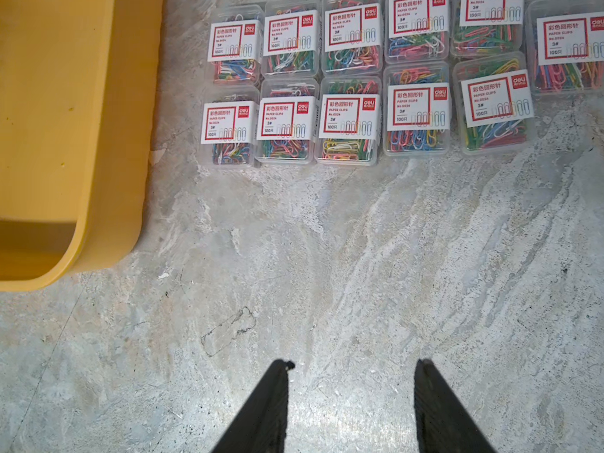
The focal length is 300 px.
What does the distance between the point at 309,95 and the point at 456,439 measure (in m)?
0.243

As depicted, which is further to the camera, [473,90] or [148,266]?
[148,266]

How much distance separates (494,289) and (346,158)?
0.152 metres

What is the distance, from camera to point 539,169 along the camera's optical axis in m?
0.209

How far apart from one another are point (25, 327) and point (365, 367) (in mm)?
351

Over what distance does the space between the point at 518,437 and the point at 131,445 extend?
328 mm

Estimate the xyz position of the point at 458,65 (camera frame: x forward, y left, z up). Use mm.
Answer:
(214, -123, 118)

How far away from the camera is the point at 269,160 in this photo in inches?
10.44

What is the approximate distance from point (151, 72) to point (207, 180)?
110 mm

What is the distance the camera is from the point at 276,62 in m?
0.265

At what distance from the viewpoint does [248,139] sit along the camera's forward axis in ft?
0.867

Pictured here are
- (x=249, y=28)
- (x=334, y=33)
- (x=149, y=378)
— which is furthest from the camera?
(x=149, y=378)

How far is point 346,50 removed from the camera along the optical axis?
0.243m

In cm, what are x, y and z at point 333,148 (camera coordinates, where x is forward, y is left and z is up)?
(24.2, -2.8, 6.0)

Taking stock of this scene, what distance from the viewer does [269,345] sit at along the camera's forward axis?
27.3cm

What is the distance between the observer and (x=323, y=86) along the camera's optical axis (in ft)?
0.821

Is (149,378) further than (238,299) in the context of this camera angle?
Yes

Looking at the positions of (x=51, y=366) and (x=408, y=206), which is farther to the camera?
(x=51, y=366)

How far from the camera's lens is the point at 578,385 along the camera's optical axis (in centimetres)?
19.5

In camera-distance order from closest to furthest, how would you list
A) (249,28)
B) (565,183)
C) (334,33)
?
(565,183) < (334,33) < (249,28)

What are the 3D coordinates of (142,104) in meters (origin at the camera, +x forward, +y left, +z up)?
(0.292, 0.143, 0.105)

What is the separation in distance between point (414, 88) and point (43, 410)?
0.445m

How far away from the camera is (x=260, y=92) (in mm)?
274
